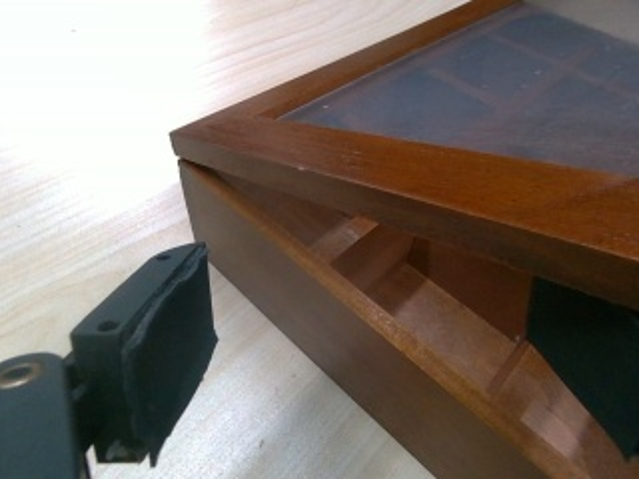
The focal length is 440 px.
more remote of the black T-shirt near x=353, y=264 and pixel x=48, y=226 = not in the image
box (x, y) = x=324, y=330
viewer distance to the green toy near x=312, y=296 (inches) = no green toy visible
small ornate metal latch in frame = false
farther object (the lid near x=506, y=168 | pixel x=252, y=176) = pixel x=252, y=176
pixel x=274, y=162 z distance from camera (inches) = 4.5
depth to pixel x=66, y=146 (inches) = 9.3
